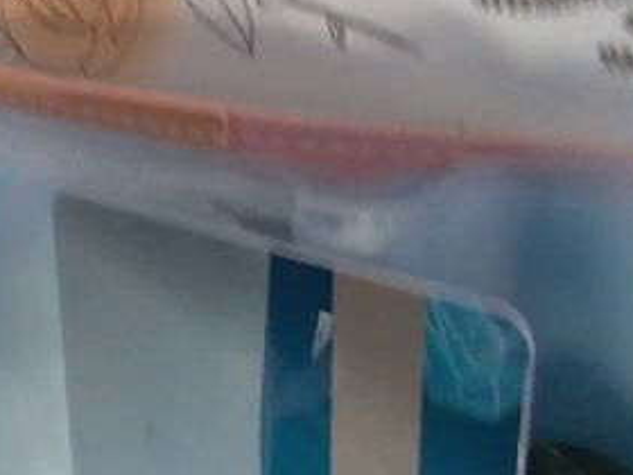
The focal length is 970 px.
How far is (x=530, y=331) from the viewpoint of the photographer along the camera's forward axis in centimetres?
10.1

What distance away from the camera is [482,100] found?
0.326ft

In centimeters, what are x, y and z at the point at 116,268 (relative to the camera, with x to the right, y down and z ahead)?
(-2.4, 0.4, 11.8)

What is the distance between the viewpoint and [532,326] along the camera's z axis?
102 millimetres

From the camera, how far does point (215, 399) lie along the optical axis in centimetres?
11.6

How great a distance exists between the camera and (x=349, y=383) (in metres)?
0.106

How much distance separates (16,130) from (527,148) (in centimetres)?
6.3

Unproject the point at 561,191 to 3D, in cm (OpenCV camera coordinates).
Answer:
(2.2, -0.5, 9.8)

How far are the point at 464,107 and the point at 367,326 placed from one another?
0.024 metres

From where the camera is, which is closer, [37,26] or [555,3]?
[555,3]

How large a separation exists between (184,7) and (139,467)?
0.192 ft

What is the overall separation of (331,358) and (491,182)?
24 millimetres

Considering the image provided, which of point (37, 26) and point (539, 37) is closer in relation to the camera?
point (539, 37)

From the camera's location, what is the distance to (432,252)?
104 millimetres

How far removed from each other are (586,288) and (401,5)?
3.2cm

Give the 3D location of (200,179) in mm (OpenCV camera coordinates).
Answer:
(-13, -7, 112)

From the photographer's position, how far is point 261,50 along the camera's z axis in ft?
0.352

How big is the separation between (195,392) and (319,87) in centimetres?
3.9

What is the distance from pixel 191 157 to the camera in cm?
11.4

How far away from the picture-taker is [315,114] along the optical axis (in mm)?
107
